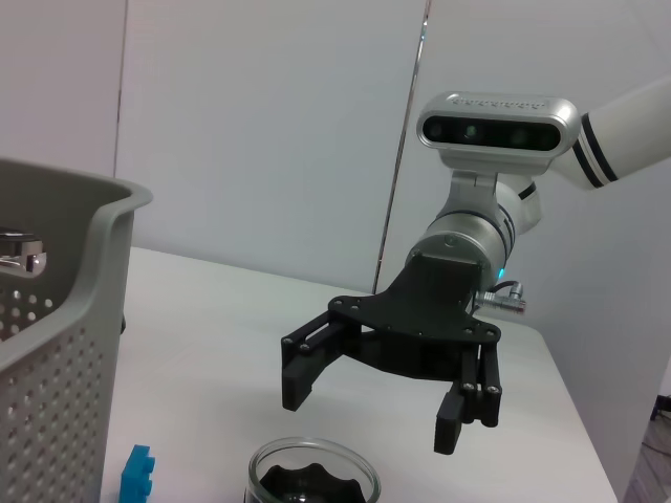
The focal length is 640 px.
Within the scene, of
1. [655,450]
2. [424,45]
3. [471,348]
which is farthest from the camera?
[655,450]

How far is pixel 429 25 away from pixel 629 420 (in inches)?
22.40

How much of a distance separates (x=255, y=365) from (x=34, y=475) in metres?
0.35

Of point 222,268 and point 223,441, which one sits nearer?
point 223,441

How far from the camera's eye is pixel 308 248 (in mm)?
869

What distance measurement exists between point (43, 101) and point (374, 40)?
17.24 inches

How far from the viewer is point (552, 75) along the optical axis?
30.21 inches

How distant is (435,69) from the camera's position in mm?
785

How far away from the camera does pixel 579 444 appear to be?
0.55 m

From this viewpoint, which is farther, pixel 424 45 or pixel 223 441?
pixel 424 45

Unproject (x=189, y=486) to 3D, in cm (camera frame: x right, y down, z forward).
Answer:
(-9.0, 14.9, 41.4)

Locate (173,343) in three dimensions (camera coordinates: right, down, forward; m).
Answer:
(-0.150, 0.084, 0.617)

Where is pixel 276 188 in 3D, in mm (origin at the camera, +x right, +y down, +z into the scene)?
(-71, -92, 858)

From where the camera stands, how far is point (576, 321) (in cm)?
82.8

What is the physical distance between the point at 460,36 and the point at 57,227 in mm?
582

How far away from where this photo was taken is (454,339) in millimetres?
323

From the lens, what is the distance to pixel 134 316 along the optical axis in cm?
66.5

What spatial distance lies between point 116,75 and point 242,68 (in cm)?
17.2

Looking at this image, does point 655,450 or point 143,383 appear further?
point 655,450

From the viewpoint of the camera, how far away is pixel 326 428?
20.04 inches

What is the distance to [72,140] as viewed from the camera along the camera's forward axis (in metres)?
0.85

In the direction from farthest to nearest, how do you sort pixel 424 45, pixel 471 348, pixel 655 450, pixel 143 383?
pixel 655 450 → pixel 424 45 → pixel 143 383 → pixel 471 348

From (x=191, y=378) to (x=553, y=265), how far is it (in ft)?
1.61
